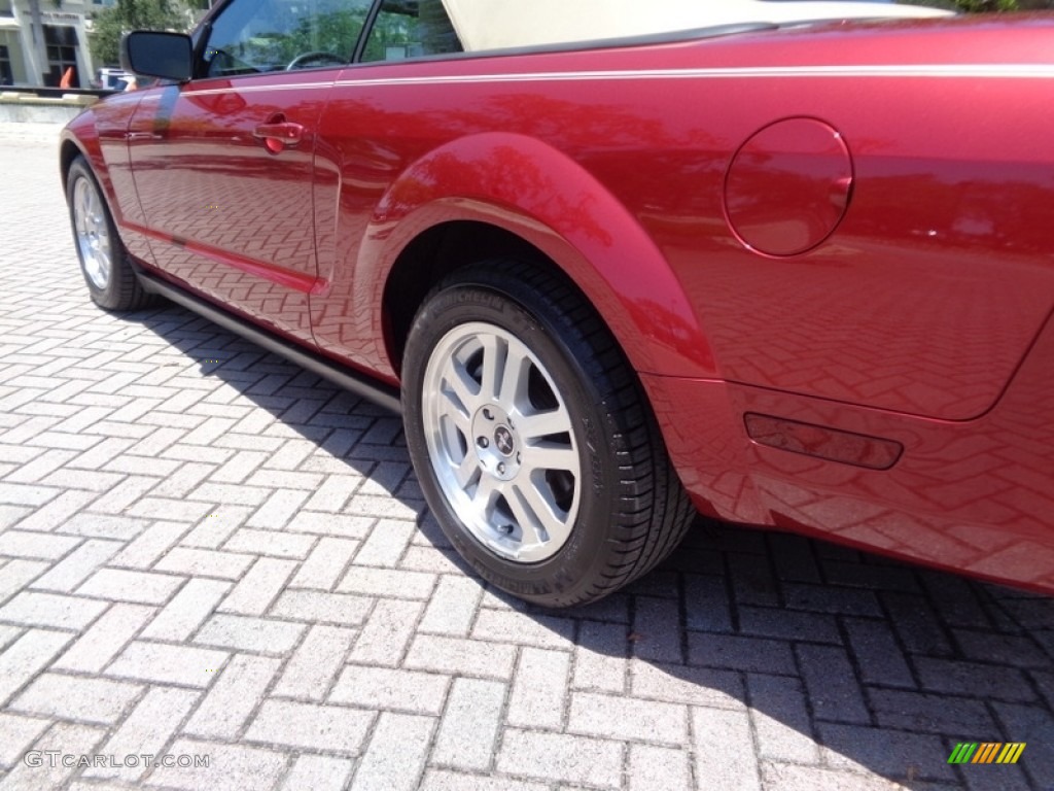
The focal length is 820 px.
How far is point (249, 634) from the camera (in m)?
2.121
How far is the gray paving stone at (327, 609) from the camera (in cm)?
222.1
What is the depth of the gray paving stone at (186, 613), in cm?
220.9
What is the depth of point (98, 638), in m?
2.102
